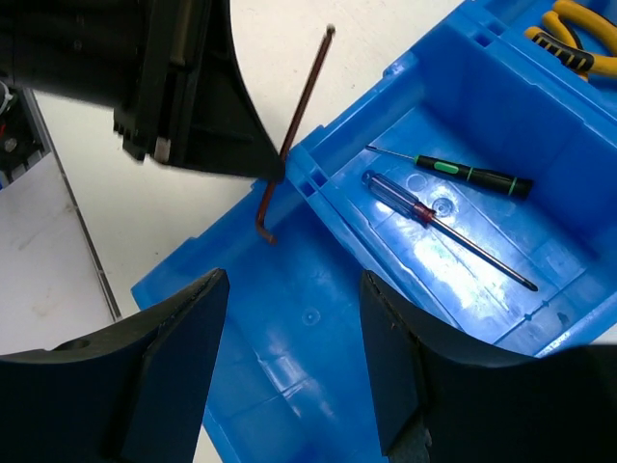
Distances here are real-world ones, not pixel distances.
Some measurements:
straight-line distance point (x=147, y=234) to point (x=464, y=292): 0.327 meters
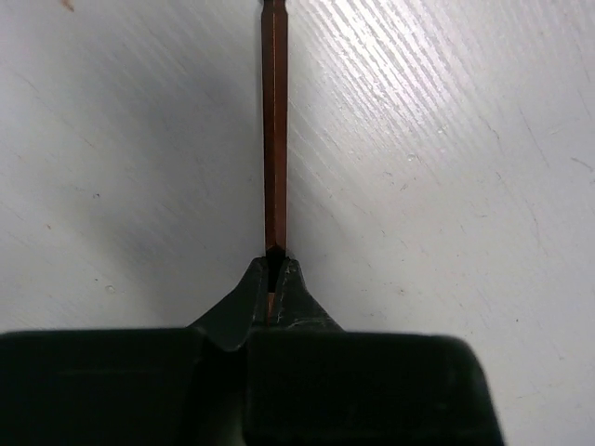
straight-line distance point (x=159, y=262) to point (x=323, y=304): 0.071 meters
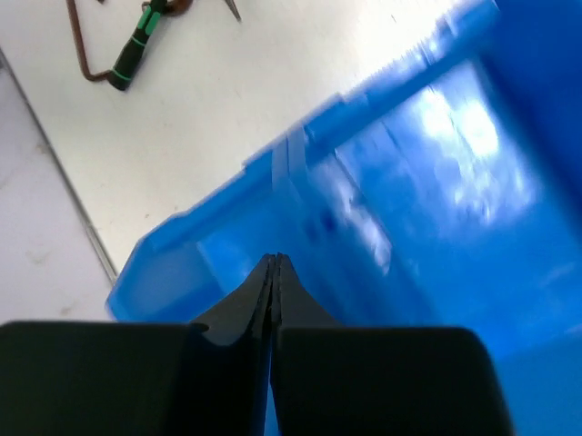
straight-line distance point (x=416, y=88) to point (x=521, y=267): 0.148 meters
